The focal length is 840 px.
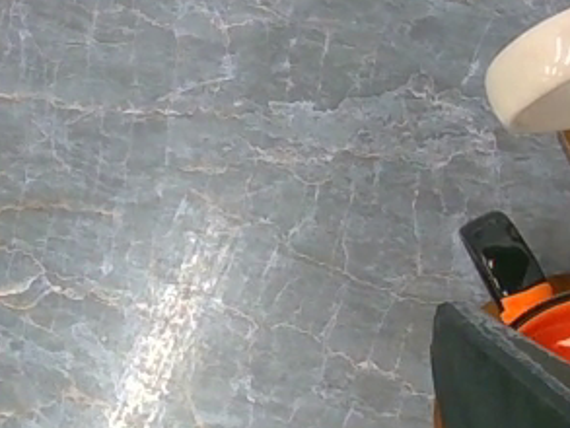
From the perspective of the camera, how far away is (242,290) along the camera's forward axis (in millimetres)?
360

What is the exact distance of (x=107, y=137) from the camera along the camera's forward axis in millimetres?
383

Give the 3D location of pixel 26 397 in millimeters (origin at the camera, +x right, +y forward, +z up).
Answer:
(-118, 373, -84)

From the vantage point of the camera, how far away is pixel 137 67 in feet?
1.264

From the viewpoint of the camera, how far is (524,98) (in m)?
0.231

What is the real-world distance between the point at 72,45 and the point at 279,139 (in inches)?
4.41

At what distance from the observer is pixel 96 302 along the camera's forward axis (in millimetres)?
373

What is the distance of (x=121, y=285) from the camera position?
14.62 inches

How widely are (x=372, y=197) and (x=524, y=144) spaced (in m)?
0.064

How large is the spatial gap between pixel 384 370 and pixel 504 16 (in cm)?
15.4

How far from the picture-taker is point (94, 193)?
1.248ft

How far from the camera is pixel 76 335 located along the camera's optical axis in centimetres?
37.2

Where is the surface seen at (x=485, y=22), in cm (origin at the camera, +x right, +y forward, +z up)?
(8.2, 35.7, 7.9)

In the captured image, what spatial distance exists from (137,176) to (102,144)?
0.92 inches

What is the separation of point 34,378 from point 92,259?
0.198ft

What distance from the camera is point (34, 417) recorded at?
37.1cm

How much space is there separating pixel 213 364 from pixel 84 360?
0.060m

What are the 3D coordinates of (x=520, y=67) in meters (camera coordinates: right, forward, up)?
(0.062, 0.229, 0.039)
